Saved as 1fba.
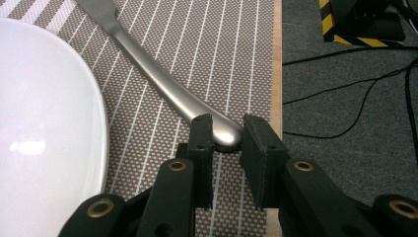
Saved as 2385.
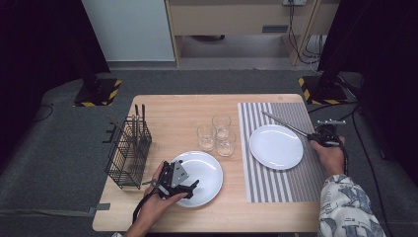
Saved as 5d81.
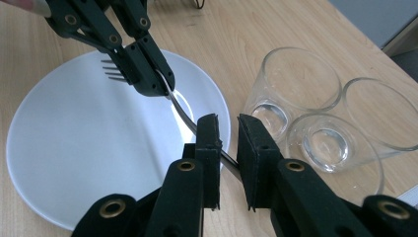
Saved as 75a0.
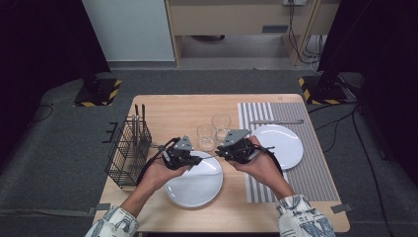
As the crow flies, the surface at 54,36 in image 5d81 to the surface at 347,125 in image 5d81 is thirty-five centimetres.
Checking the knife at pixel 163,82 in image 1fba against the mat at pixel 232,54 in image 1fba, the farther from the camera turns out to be the mat.
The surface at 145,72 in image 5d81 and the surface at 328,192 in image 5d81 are twelve centimetres apart.
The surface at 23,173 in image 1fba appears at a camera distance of eleven centimetres.
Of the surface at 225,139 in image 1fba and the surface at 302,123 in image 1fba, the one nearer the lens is the surface at 225,139 in image 1fba.
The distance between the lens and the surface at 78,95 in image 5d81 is twenty-three centimetres.
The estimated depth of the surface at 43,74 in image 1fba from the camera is twelve centimetres.
